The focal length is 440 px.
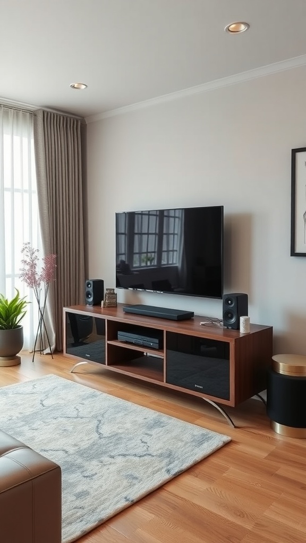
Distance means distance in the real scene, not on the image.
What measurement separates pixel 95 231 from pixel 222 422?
2.61 metres

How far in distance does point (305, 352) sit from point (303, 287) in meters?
0.46

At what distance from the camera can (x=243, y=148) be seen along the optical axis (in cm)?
343

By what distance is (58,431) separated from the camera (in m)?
2.73

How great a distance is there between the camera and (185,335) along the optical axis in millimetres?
3162

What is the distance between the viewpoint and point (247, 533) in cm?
180

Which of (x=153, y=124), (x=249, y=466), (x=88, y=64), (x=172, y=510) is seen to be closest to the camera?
(x=172, y=510)

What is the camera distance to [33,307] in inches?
180

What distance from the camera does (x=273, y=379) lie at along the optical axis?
2746 mm

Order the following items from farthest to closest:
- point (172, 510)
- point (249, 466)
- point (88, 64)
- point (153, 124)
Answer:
point (153, 124), point (88, 64), point (249, 466), point (172, 510)

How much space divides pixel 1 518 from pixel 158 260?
265 centimetres

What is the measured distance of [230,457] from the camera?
2.44 m

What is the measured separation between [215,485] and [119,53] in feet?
9.12

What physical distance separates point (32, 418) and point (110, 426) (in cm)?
55

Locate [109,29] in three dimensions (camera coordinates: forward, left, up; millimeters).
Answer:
(2717, 268, 1497)

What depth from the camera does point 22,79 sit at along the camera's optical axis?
3.61m

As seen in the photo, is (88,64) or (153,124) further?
(153,124)

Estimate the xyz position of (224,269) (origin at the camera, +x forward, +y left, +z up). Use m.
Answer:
(3.58, -0.59, 0.02)

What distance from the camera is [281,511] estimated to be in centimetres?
196

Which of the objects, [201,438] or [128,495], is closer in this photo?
[128,495]

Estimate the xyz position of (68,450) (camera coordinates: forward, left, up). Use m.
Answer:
(2.48, 0.48, -1.02)

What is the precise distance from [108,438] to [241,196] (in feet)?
6.68

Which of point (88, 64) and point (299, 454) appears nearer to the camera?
point (299, 454)
